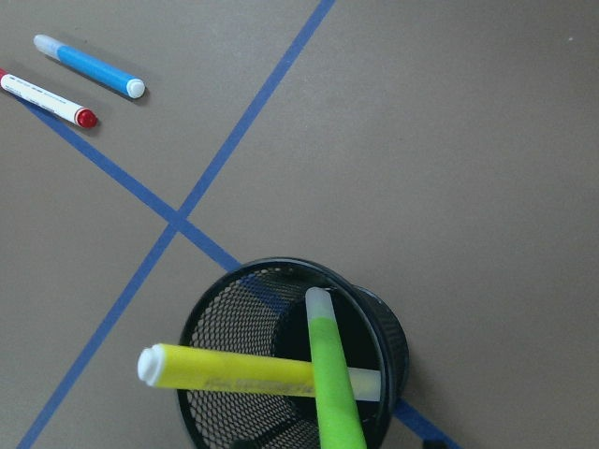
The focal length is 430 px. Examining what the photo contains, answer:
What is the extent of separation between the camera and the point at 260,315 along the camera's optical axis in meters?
0.24

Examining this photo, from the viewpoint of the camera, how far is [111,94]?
1.164 ft

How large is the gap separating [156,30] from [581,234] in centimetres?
33.6

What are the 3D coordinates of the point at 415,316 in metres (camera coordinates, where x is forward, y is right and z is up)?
(0.244, 0.065, -0.053)

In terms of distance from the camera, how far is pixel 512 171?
0.24 m

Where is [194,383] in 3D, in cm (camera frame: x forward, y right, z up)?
(16.1, -3.9, -6.0)

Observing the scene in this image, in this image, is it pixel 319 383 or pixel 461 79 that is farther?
pixel 461 79

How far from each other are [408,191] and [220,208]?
0.13m

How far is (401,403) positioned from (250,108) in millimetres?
216

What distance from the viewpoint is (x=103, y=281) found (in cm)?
31.9

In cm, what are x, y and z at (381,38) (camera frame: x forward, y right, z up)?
(28.6, 5.4, 12.2)

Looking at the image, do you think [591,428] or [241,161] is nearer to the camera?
[591,428]

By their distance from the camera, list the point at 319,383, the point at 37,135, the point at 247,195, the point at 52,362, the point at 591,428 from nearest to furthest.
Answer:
the point at 319,383 < the point at 591,428 < the point at 247,195 < the point at 52,362 < the point at 37,135

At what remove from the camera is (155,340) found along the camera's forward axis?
0.967 feet

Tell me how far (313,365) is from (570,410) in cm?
13.4

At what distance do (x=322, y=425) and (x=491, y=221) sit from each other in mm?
151

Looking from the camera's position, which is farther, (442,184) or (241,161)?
(241,161)

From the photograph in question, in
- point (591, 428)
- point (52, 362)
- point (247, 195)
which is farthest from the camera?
point (52, 362)

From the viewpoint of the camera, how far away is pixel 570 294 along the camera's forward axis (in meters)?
0.22

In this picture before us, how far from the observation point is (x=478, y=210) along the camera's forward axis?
0.803 ft

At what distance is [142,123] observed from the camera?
0.34m

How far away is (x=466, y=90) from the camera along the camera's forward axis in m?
0.26

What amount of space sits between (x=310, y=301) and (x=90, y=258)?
0.630ft
